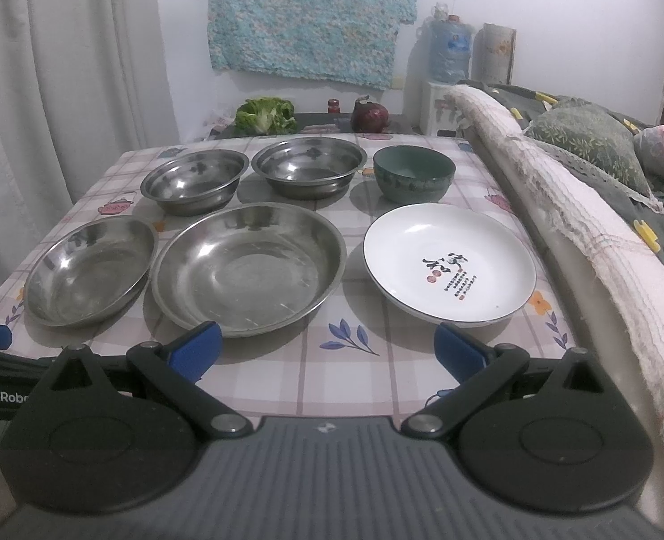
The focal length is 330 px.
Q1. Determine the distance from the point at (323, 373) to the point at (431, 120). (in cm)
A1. 200.3 cm

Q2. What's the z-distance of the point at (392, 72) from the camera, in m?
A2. 1.884 m

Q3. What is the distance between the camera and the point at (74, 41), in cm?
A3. 91.4 cm

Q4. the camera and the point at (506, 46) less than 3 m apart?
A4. Yes

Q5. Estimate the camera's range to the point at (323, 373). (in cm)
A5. 26.2 cm

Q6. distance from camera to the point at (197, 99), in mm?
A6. 1815 mm

